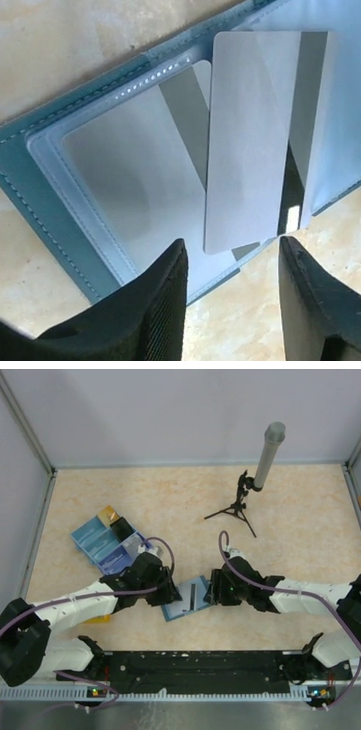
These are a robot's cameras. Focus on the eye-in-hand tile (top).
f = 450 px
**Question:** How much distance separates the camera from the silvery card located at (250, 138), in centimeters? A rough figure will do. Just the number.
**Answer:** 17

